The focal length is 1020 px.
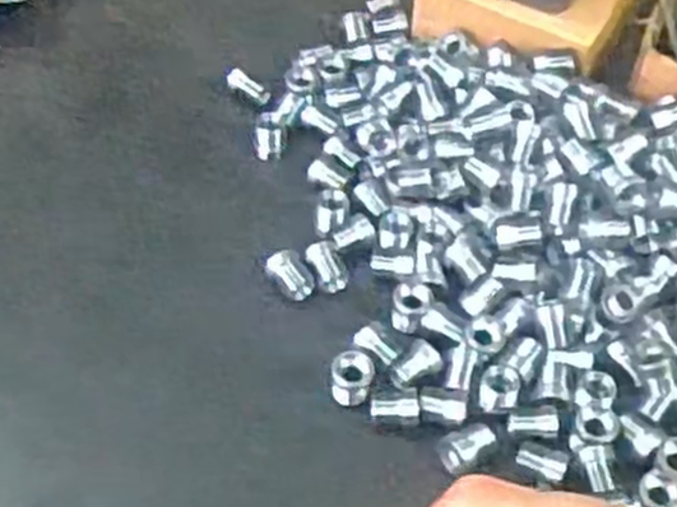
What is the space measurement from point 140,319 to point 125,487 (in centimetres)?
9.2

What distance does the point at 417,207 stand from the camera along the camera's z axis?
572 mm

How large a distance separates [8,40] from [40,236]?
16.0 centimetres

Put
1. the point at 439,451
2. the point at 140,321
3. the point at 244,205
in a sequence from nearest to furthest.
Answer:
the point at 439,451 < the point at 140,321 < the point at 244,205

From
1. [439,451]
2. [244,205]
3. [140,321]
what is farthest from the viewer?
[244,205]

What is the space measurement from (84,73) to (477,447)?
344 millimetres

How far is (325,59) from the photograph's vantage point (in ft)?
2.126

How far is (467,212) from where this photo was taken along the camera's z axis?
0.570m

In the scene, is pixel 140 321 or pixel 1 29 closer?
pixel 140 321

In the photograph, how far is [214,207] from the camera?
59.1 cm

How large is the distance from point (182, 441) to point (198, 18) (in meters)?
0.321

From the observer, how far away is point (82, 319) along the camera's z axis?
1.743 ft

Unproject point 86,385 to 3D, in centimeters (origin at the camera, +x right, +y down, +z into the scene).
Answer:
(-12.7, 6.7, 51.1)

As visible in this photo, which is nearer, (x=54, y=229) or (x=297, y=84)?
(x=54, y=229)

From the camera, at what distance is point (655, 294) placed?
0.518m

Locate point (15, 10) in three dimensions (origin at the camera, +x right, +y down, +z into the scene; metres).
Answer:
(-0.207, -0.155, 0.656)

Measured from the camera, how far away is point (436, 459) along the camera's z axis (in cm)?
48.3

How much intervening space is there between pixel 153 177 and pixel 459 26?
21.2 centimetres

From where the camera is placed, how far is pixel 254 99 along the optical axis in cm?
64.1

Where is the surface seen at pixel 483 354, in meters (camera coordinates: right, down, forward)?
(0.073, 0.051, 0.513)

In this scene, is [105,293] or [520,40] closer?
[105,293]

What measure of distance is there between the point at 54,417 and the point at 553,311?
0.256m

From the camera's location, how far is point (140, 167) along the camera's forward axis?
1.981ft
